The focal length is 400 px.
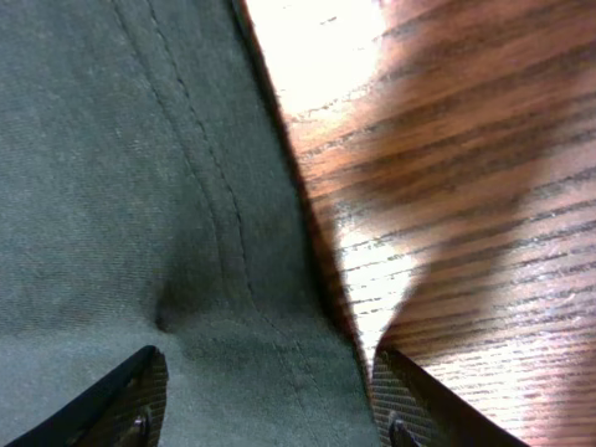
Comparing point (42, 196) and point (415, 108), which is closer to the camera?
point (415, 108)

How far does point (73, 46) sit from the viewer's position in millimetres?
69

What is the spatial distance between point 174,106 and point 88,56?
0.018 meters

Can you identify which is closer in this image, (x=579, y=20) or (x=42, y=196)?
(x=579, y=20)

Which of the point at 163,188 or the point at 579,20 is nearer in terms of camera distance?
the point at 579,20

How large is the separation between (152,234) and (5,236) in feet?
0.142

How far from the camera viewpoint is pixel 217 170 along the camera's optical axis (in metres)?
0.076

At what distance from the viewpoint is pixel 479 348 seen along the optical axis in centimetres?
8.9

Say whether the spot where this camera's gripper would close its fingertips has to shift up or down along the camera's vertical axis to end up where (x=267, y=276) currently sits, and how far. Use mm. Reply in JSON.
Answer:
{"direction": "up", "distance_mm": 23}

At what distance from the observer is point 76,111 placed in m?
0.075

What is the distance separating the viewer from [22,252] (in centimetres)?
9.7

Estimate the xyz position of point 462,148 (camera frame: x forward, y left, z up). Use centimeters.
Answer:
(6.8, -2.7, 1.2)

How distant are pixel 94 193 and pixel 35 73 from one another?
25 mm

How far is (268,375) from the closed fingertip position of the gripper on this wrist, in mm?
11

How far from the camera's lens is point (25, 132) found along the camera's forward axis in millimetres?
80

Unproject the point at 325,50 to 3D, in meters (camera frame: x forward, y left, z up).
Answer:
(0.064, -0.004, 0.027)

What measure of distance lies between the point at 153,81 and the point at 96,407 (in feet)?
0.183

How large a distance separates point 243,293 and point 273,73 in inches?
1.86

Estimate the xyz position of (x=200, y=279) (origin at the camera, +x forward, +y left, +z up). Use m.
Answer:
(0.089, 0.022, -0.013)

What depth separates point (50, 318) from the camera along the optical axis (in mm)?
105

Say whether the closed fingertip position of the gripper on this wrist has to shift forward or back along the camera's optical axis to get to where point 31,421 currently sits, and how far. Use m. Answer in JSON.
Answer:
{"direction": "forward", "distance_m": 0.046}

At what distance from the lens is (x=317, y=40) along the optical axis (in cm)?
6.3

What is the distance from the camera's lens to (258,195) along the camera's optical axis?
0.078 m

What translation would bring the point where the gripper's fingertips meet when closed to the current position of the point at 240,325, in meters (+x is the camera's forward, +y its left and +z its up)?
(0.001, 0.007, 0.010)
